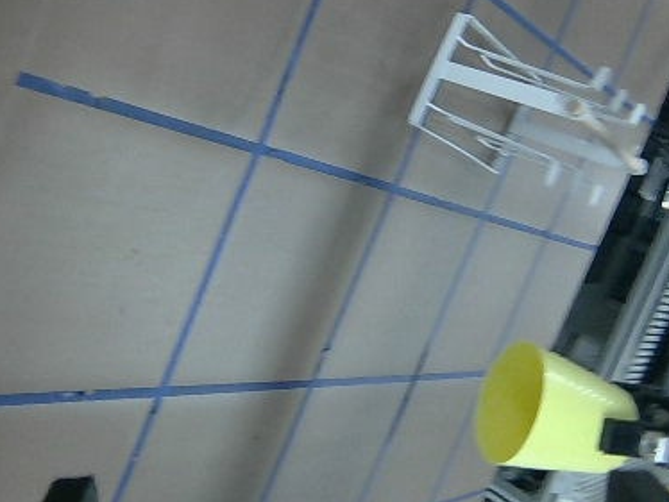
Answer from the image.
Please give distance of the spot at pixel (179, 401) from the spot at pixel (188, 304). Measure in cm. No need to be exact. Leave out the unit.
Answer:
11
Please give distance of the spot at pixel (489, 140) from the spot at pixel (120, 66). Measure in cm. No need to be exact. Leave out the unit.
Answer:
59
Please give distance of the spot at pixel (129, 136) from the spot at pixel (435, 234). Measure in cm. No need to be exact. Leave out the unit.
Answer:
52
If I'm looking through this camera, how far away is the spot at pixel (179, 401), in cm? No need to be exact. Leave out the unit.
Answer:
80
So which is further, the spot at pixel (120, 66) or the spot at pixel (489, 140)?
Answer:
spot at pixel (489, 140)
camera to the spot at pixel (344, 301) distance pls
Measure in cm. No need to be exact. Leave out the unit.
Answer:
95
